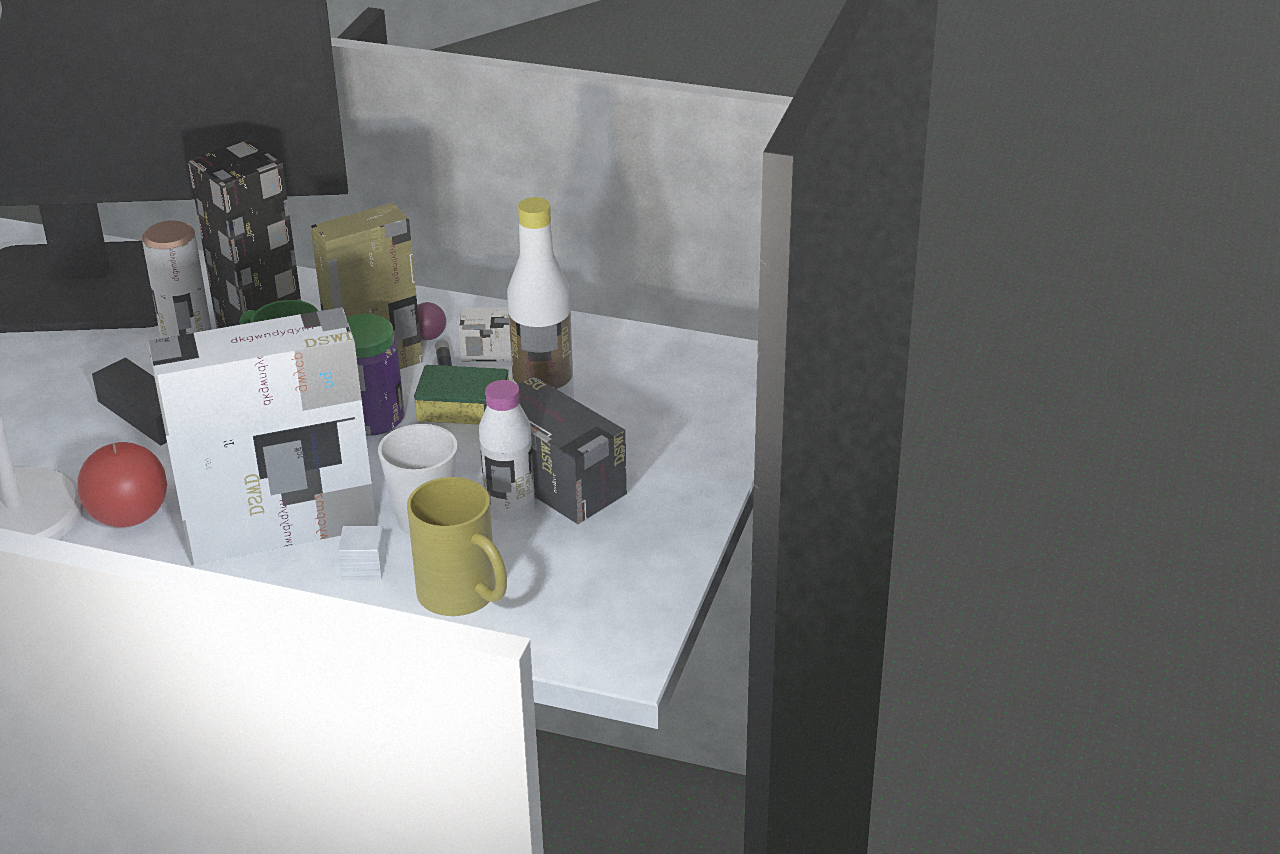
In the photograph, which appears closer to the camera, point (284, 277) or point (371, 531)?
point (371, 531)

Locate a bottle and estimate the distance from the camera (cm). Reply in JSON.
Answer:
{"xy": [506, 453], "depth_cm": 175.5}

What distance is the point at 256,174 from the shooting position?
1.914 m

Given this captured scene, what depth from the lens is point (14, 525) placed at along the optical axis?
1777 mm

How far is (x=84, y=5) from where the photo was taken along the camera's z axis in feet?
6.361

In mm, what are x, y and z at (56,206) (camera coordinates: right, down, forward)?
(-625, -236, 2082)

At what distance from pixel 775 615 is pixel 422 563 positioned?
342mm

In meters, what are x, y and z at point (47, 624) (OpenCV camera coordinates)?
(-0.393, 0.131, 1.290)

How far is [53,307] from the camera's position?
2089mm

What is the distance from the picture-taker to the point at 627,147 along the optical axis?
2.170 m

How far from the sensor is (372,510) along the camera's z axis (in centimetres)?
178.1

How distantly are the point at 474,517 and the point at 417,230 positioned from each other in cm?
70.2

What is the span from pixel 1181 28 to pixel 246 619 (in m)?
3.870

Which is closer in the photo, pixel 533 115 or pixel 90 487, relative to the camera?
pixel 90 487

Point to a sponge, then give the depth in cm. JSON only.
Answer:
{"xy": [454, 393], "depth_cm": 191.2}

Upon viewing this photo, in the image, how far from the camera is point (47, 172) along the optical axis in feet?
6.714

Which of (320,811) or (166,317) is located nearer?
(320,811)

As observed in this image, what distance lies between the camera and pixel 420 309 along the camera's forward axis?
6.642ft

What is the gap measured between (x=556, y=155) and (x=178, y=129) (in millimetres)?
426
